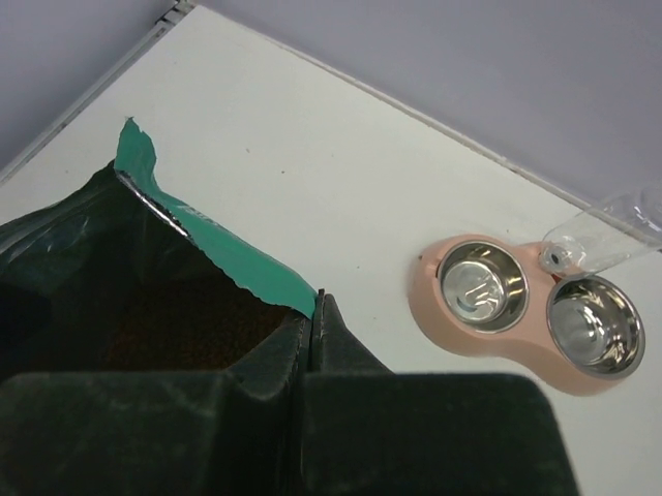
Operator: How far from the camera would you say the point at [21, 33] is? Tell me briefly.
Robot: That's 49.2 centimeters.
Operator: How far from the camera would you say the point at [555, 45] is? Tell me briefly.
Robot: That's 48.4 centimeters.
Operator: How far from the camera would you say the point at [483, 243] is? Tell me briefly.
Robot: That's 52.6 centimeters.
